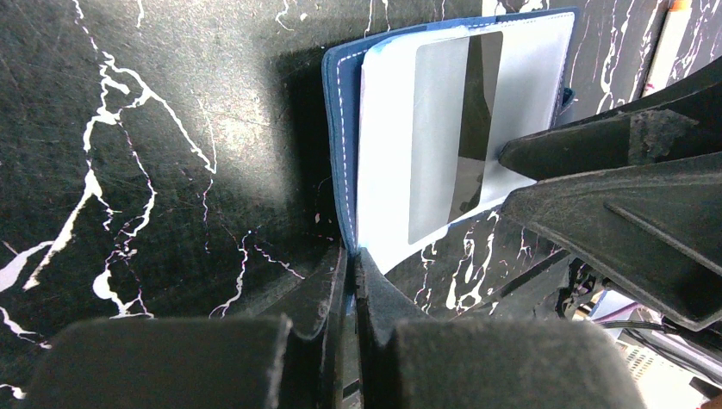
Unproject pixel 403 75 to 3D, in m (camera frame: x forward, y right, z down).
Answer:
(0.124, 0.014, -0.043)

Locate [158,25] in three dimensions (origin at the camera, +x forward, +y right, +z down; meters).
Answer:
(0.094, -0.052, -0.046)

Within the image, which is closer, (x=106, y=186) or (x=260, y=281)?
(x=106, y=186)

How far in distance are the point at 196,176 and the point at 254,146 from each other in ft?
0.068

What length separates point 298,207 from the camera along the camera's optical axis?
0.467 ft

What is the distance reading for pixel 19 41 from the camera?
8.0cm

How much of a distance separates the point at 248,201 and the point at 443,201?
90 millimetres

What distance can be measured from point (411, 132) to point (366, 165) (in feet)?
0.083

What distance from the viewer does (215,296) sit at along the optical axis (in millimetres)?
135

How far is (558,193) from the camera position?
14.0cm

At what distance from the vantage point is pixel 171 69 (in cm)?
10.0

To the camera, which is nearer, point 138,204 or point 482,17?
point 138,204

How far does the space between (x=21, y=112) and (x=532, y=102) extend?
0.647 ft

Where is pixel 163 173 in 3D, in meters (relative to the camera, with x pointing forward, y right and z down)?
(0.108, -0.058, -0.009)

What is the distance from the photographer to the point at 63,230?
0.323 feet

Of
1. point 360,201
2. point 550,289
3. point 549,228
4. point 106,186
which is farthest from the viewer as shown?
point 550,289

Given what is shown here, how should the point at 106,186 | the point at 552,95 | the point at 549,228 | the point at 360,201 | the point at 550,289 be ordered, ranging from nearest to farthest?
the point at 106,186
the point at 360,201
the point at 549,228
the point at 552,95
the point at 550,289

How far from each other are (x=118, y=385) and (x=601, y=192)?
5.93 inches

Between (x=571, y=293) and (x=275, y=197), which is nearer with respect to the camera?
(x=275, y=197)

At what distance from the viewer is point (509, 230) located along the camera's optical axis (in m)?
0.256

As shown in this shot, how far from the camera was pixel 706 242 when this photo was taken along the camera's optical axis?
0.130 meters

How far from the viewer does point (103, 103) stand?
0.093 m
